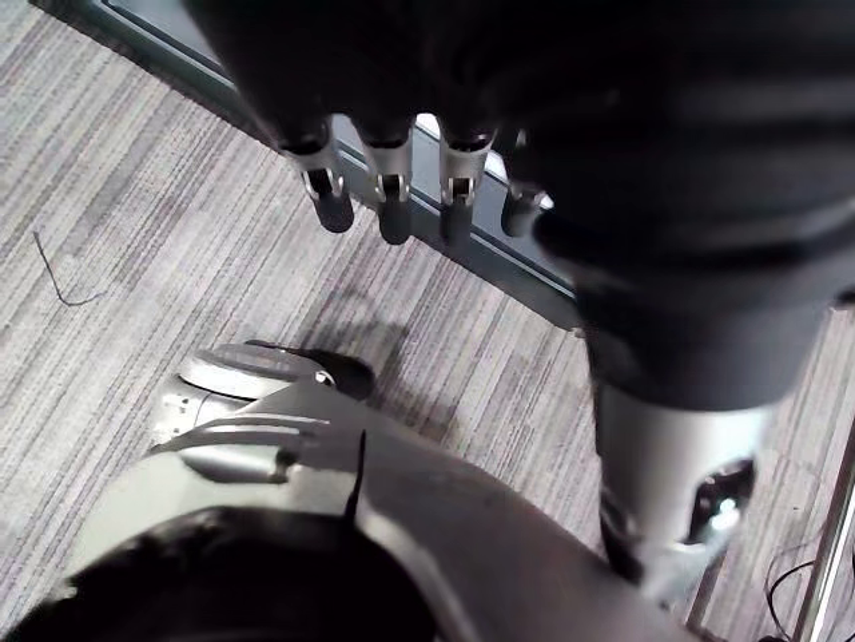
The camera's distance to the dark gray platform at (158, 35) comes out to 43 centimetres.
